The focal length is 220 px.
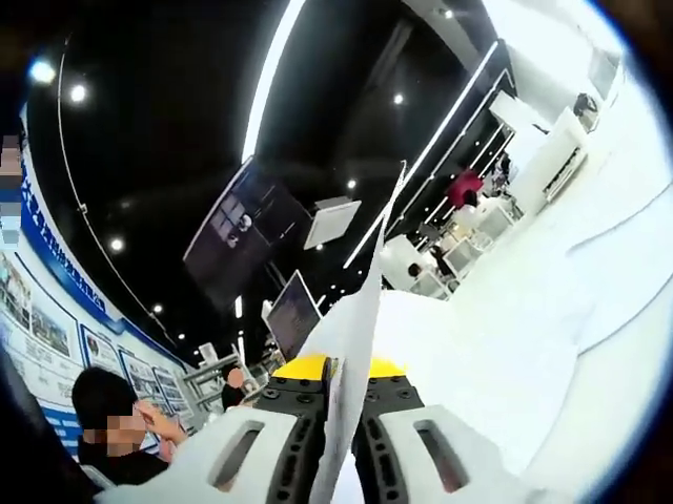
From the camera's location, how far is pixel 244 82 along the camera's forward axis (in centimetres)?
142.2

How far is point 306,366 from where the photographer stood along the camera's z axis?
0.302 ft

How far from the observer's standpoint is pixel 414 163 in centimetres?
386.5

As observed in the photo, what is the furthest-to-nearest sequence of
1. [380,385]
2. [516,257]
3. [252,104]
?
[252,104] → [516,257] → [380,385]

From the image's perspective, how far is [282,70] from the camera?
152.9 cm

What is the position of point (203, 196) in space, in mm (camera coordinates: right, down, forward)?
(-1514, -661, 2119)

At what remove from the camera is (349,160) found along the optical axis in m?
3.047

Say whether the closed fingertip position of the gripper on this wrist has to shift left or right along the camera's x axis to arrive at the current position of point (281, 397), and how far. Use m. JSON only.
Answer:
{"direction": "left", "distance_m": 0.032}

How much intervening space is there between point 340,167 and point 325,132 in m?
0.685

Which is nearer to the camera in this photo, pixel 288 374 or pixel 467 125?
pixel 288 374

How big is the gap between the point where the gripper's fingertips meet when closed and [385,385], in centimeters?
5.3

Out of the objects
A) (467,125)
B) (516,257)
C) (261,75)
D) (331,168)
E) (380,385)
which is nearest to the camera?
(380,385)

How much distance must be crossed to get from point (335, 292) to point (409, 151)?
13.396 feet

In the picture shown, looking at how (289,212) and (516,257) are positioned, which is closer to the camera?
(516,257)

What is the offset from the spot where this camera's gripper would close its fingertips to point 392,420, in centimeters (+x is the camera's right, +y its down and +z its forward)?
(0.6, -0.3, -7.4)

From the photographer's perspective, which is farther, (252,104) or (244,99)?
(244,99)

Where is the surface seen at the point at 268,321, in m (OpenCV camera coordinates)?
(-0.283, 0.275, 0.855)

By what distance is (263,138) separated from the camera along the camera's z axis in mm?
2063

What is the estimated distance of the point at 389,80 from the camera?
2.162 m

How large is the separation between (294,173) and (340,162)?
0.702 meters

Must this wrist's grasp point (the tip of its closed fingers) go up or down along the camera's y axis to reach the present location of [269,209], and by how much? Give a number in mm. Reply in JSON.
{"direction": "up", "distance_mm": 215}

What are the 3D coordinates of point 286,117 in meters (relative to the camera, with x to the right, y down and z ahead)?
(-0.546, -1.489, 2.006)

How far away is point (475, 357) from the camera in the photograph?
0.213 m

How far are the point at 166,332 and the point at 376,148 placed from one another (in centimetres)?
512.7

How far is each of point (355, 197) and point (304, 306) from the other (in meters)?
3.400

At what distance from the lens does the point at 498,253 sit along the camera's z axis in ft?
2.128

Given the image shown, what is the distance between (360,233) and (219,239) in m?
4.194
